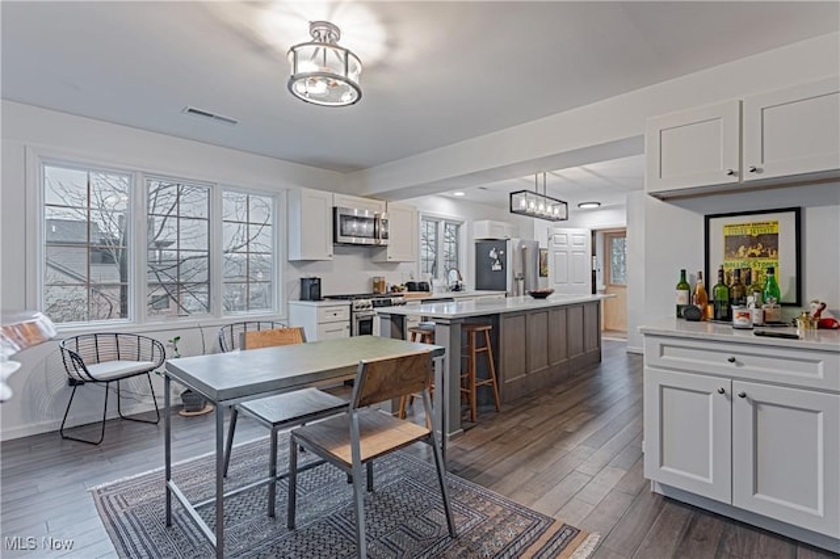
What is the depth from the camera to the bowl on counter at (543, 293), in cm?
519.1
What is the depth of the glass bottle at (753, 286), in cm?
254.1
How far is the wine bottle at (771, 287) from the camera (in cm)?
244.3
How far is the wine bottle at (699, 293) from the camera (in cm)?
266.2
